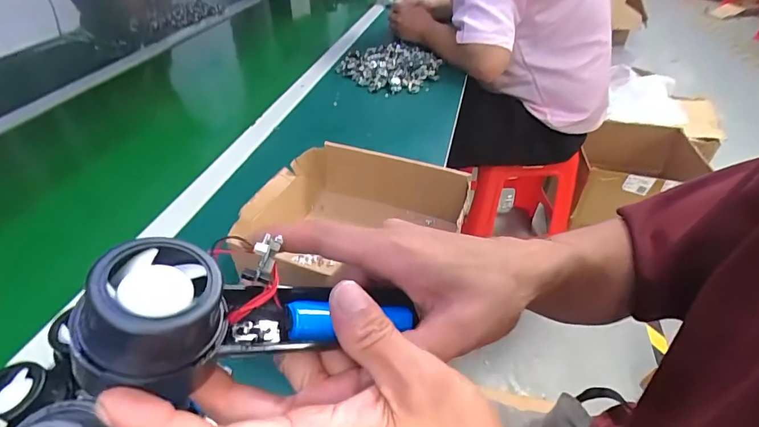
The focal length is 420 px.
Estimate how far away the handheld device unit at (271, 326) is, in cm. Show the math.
Opposite edges: (68, 324), (416, 317)
Real span ≈ 16.7 cm
Span in pixels = √((416 - 68)² + (324 - 317)²) = 348 px
Depth = focal length · real span / span in pixels = 420 · 16.7 / 348 = 20.2 cm
